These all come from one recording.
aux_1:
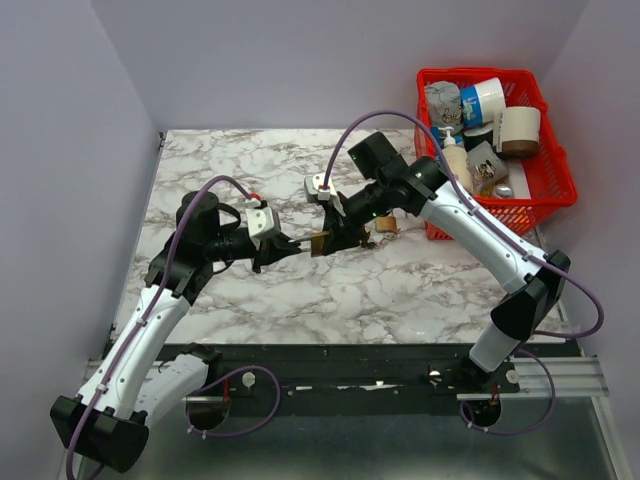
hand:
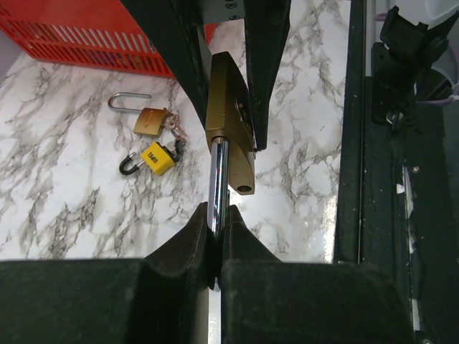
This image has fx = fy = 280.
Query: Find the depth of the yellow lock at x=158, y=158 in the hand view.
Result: 44.5 centimetres
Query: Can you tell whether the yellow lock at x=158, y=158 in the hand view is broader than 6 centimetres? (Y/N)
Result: N
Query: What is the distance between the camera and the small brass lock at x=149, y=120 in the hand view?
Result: 49.5 centimetres
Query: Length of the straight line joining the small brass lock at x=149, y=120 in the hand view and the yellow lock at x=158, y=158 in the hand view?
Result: 9.0 centimetres
